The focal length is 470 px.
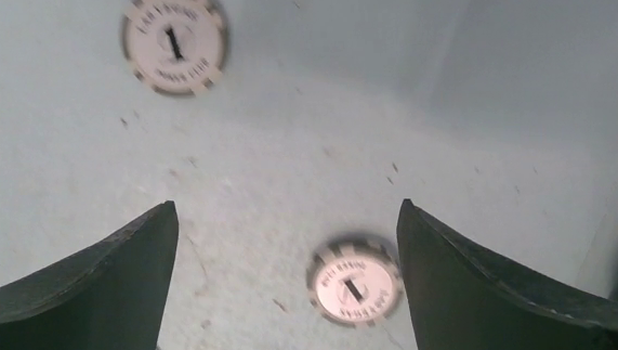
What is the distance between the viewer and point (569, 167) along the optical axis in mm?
177

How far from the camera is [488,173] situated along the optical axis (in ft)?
0.59

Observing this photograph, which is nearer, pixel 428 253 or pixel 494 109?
pixel 428 253

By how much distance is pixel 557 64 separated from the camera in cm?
16.3

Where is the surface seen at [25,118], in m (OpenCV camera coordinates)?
(-0.115, -0.023, 0.183)

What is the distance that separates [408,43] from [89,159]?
134 mm

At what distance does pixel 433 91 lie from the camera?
170 mm

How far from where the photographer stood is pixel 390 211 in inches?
7.44

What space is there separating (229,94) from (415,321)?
102 mm

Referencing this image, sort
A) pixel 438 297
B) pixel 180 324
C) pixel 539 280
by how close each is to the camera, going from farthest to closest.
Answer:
pixel 180 324
pixel 438 297
pixel 539 280

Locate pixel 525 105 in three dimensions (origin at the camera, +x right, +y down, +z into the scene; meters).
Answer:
(0.078, -0.025, 0.169)

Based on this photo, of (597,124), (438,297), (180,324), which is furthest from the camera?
(180,324)

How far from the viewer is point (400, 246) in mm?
145

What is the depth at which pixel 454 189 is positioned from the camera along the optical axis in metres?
0.18

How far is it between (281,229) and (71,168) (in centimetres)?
9.1

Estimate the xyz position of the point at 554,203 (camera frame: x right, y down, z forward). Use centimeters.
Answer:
(9.5, 1.1, 18.3)

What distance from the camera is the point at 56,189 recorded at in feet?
0.64

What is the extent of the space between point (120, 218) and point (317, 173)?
0.287 ft

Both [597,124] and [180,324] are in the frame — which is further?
[180,324]

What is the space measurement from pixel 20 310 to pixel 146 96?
0.12 metres

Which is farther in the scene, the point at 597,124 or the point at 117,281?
the point at 597,124

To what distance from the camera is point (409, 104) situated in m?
0.17

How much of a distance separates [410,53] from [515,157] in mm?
56
